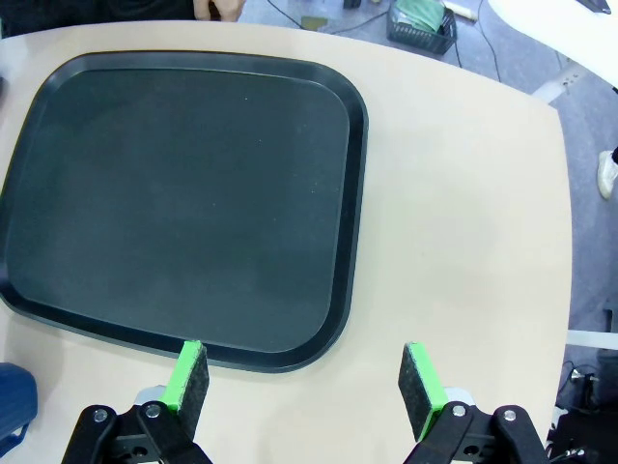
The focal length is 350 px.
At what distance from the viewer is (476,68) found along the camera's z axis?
1.324 m

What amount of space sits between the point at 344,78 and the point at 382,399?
283 millimetres

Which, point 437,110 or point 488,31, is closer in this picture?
point 437,110

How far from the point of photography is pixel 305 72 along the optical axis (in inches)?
11.59

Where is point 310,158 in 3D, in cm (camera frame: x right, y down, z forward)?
(0.0, -7.0, 28.8)

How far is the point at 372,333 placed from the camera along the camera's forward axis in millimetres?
276

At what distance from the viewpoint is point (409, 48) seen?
1.321 metres

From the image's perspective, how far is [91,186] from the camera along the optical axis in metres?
0.266

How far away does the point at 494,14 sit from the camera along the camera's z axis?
1.397m

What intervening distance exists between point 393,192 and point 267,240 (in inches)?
4.54

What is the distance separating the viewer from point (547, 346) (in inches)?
11.44

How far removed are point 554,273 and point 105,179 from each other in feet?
1.468

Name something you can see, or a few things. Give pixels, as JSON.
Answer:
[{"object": "blue cup", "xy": [14, 407]}]

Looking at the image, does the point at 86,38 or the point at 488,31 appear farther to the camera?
the point at 488,31

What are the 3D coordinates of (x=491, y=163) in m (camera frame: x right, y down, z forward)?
(0.181, -0.077, 0.310)

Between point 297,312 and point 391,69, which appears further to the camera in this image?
point 391,69

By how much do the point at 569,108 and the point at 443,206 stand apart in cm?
175.8

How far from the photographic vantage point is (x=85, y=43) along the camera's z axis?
28.9 cm
